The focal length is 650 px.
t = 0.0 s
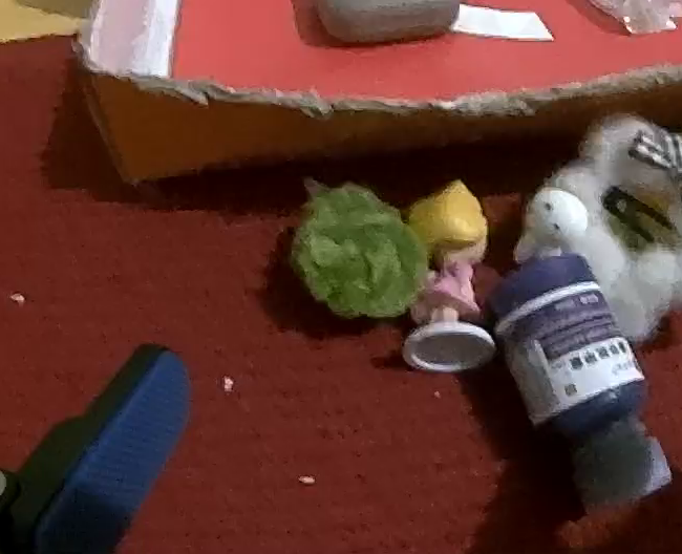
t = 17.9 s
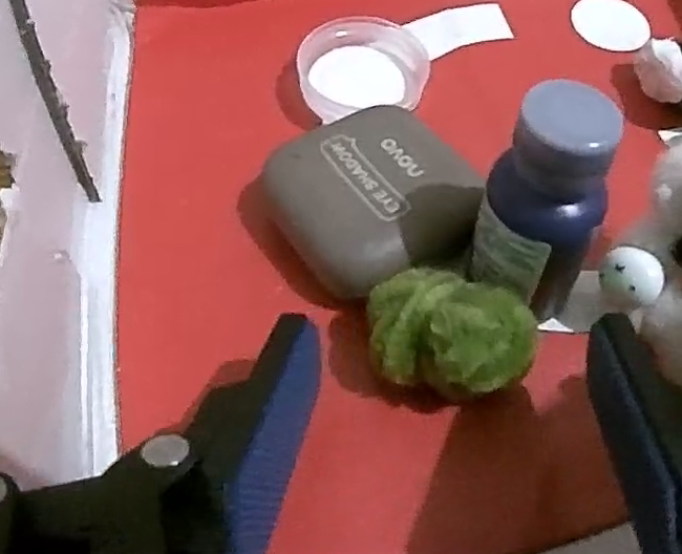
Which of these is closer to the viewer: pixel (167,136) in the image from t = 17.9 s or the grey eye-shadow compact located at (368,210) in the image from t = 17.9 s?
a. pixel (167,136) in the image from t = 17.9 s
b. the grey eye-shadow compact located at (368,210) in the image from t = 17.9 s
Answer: b
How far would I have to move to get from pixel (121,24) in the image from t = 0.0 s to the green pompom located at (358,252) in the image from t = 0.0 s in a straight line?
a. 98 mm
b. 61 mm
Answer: a
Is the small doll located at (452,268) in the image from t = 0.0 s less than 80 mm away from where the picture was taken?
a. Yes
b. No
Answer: b
